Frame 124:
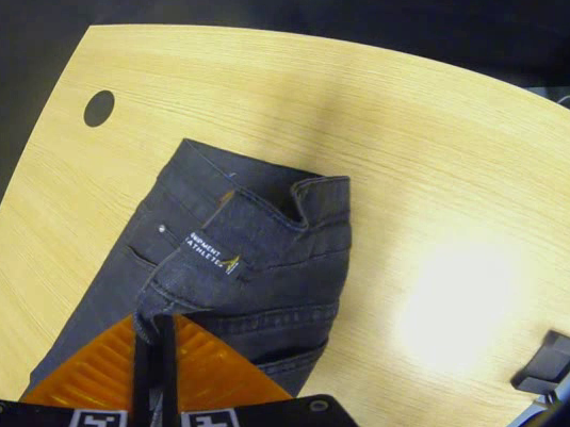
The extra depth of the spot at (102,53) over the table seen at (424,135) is 12.4 centimeters.
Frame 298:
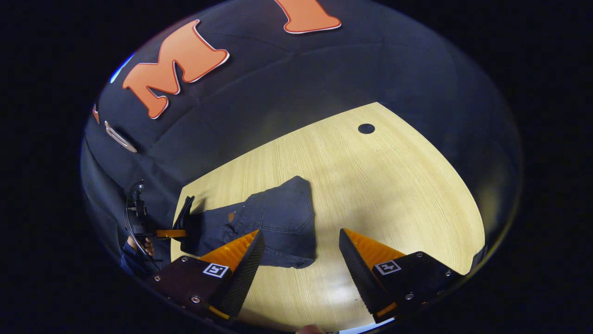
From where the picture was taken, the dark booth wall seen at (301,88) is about 38.8 centimeters away.
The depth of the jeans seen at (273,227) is 29.1 centimeters.
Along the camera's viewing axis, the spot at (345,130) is 45.9 centimeters out.
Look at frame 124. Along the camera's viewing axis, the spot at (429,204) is 24.8 centimeters out.
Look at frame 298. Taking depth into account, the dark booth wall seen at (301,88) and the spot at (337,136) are 20.7 centimeters apart.
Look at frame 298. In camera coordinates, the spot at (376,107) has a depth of 47.2 centimeters.
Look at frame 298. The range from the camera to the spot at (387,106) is 47.9 centimeters.
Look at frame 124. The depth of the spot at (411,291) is 24.1 centimeters.
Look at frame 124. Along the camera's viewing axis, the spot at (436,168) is 25.0 centimeters out.
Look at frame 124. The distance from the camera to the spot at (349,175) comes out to 26.8 centimeters.
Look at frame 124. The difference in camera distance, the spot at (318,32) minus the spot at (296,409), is 58.8 centimeters.
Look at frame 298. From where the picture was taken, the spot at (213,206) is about 50.0 centimeters away.
